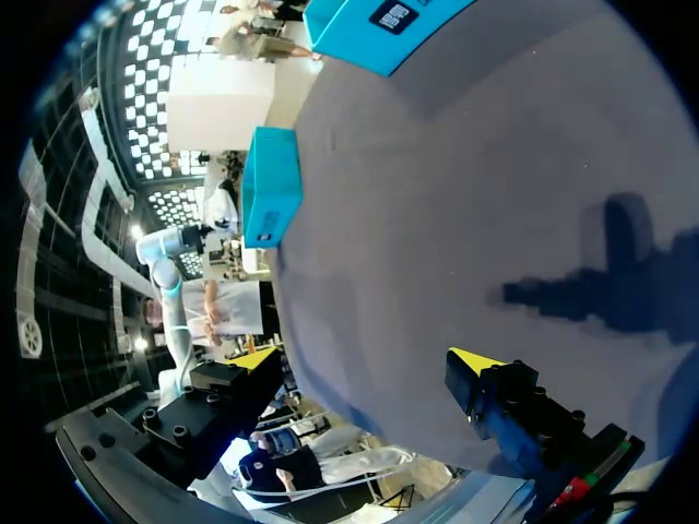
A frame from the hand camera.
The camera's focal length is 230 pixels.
**Question:** Which one is less deep in the scene, the spot at (499, 158) or the spot at (459, 289)?
**Answer:** spot at (499, 158)

**Question:** Distance of the spot at (221, 115) from the lens? Answer in m.
**Answer:** 3.799

**Question:** Range to the spot at (293, 205)? Answer in m.
**Answer:** 0.637

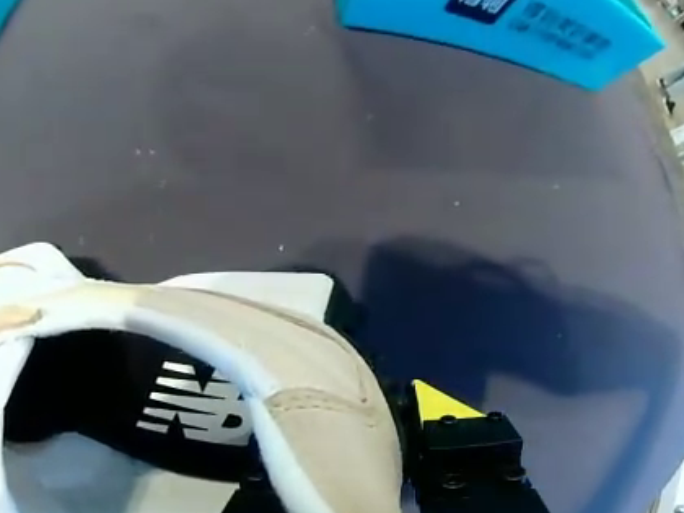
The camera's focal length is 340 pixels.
**Question:** Which one is less deep in the scene, the spot at (434, 72) or the spot at (637, 100)?
**Answer:** spot at (434, 72)

**Question:** Distance of the spot at (302, 65) from the lens? Answer in m.
**Answer:** 0.236

**Question:** Range to the spot at (103, 160)? Answer in m.
**Answer:** 0.190

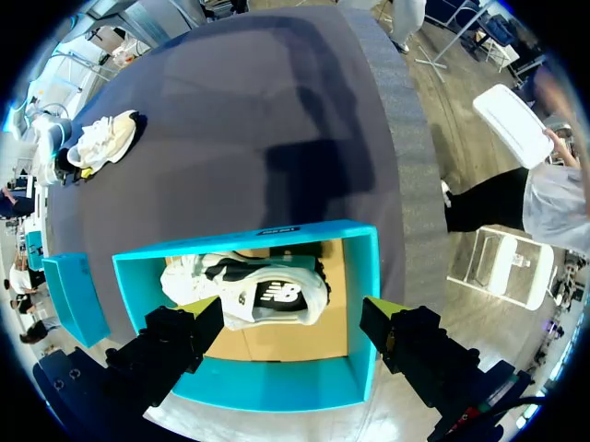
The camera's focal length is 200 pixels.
**Question:** Distance of the spot at (313, 370) from the lens? Answer in m.
**Answer:** 0.311

**Question:** Range to the spot at (407, 158)? Answer in m.
**Answer:** 0.317

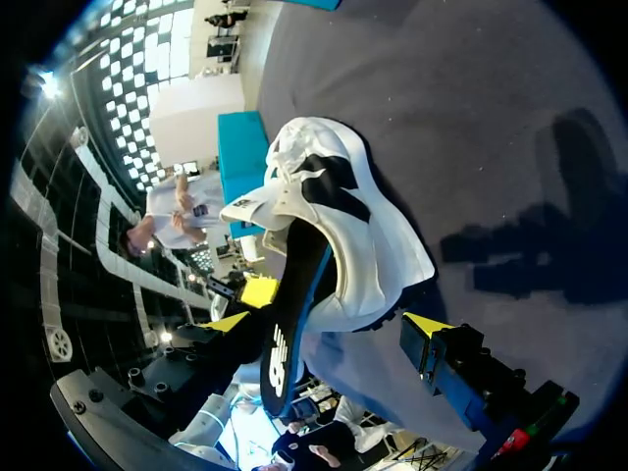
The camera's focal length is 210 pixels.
**Question:** Distance of the spot at (290, 105) from the lens? Answer in m.
**Answer:** 0.345

**Question:** Range to the spot at (279, 74)? Answer in m.
**Answer:** 0.361

